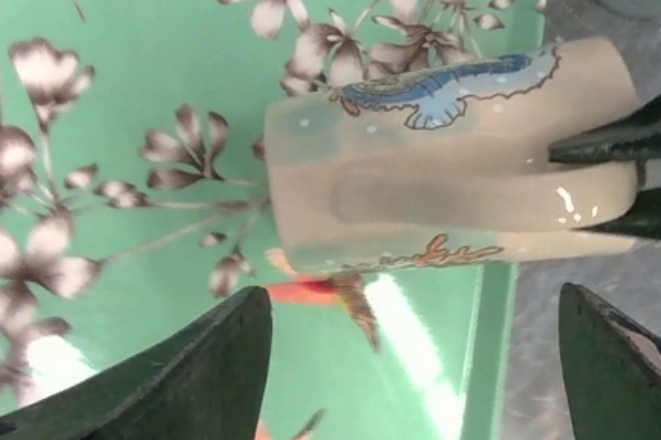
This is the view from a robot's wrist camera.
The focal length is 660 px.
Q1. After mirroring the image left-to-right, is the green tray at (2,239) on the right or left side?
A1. Right.

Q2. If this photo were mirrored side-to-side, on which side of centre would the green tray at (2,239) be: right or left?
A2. Right.

